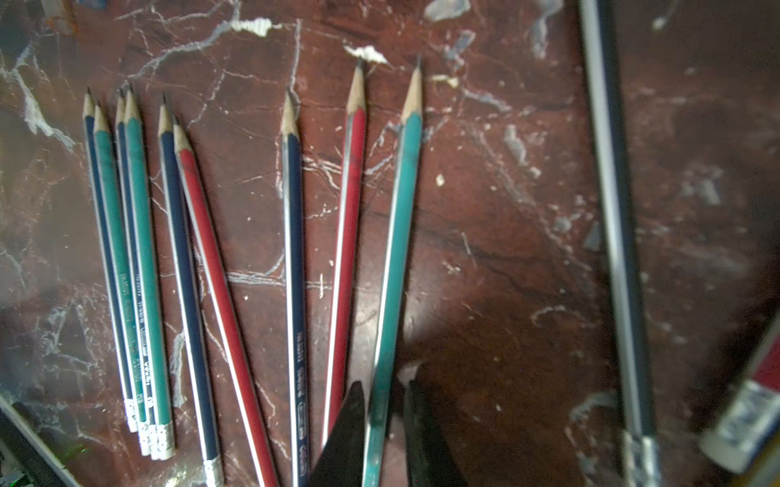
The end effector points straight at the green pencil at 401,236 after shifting 0.005 m to the right and 0.048 m up.
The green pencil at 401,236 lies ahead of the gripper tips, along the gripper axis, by 0.020 m.
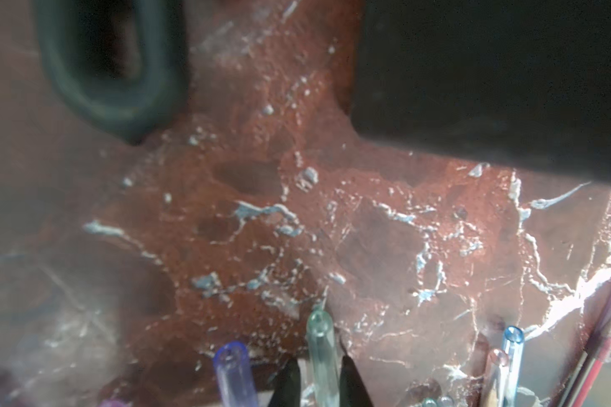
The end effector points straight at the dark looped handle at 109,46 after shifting 0.043 m to the left and 0.090 m up.
